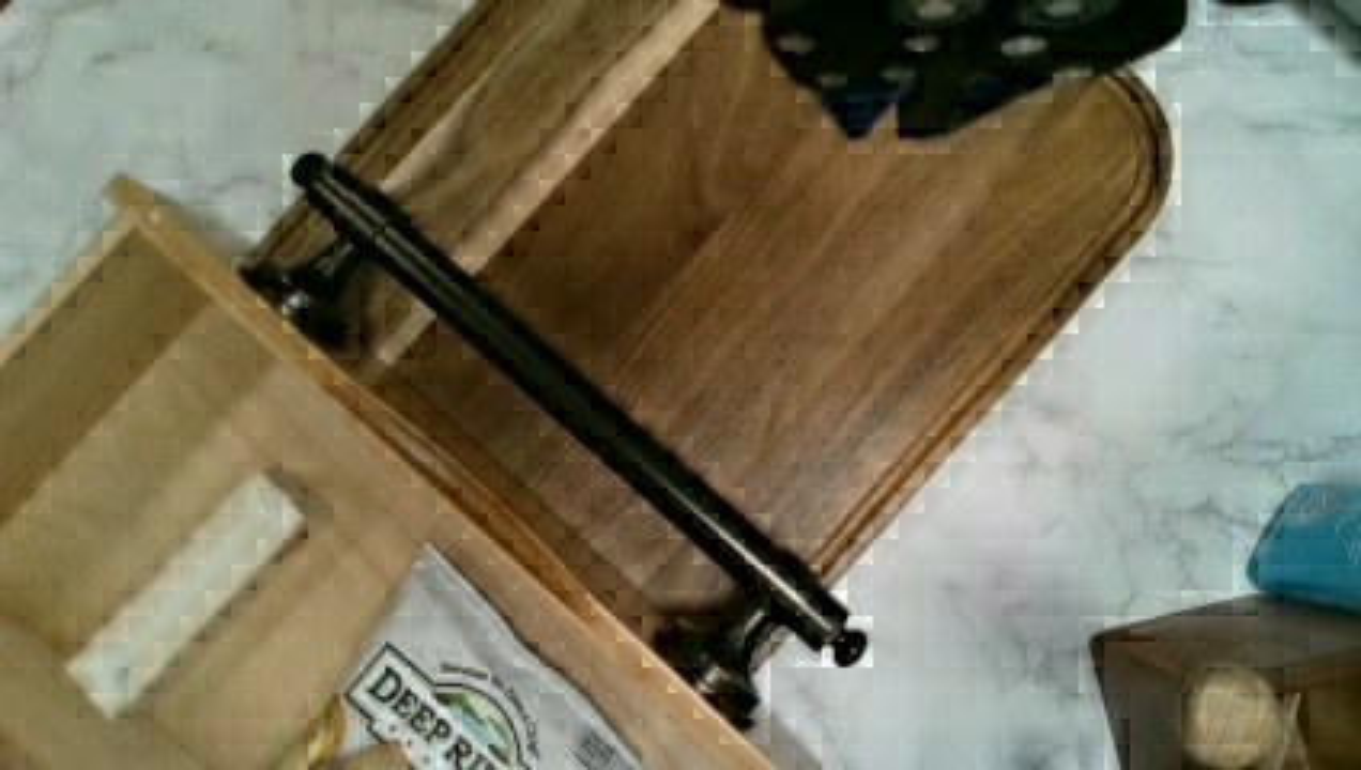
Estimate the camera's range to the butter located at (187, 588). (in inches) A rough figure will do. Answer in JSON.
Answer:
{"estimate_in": 17}
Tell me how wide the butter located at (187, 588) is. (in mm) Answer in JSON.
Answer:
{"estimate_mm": 29}
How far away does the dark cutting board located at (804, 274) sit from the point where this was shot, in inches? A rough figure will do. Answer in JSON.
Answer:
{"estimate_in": 18}
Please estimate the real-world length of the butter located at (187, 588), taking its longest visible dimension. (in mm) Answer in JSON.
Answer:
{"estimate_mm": 117}
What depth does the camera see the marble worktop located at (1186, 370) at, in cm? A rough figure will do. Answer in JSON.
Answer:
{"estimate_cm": 47}
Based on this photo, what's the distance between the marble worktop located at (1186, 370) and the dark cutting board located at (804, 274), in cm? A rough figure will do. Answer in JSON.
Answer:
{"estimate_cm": 18}
